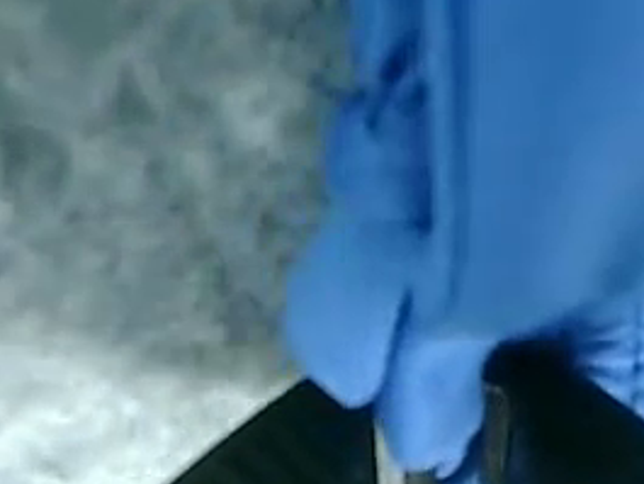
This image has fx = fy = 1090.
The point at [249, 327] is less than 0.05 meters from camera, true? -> No
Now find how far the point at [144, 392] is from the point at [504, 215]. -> 0.039 meters
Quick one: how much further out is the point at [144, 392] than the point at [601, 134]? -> 0.021 meters
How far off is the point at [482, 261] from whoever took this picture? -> 0.093 meters
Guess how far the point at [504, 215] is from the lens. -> 0.090 meters
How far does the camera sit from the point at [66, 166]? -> 0.081 meters
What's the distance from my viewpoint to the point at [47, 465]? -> 0.111 meters
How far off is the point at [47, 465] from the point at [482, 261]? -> 0.047 meters
